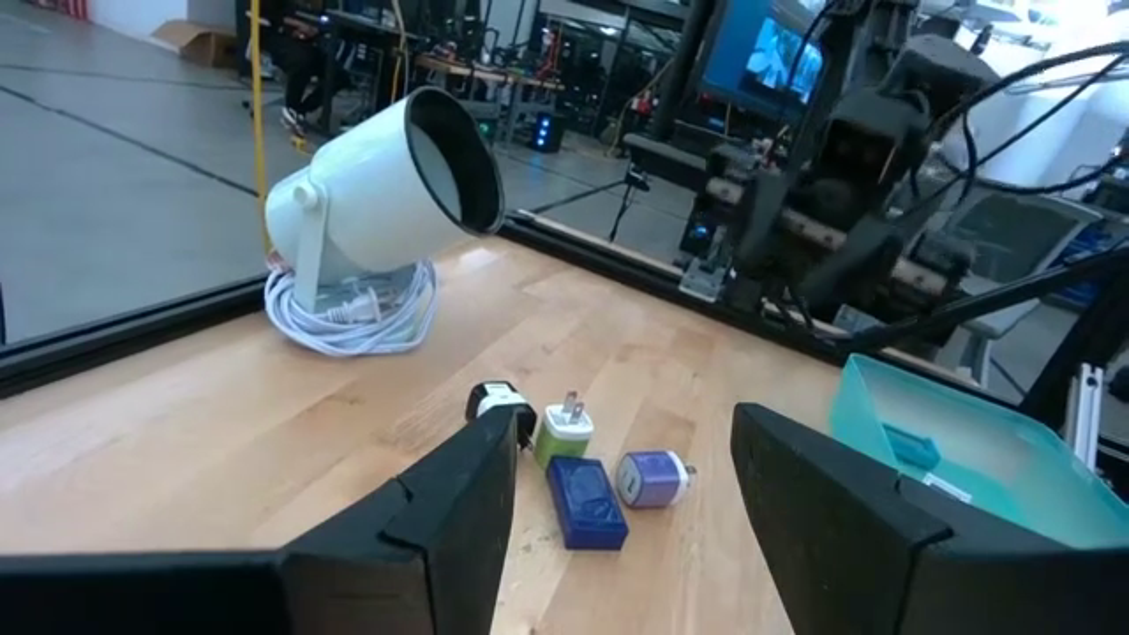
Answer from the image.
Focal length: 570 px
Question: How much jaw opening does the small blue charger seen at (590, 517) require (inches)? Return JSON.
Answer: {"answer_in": 1.5}

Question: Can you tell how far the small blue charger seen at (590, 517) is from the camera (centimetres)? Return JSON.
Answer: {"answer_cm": 32.1}

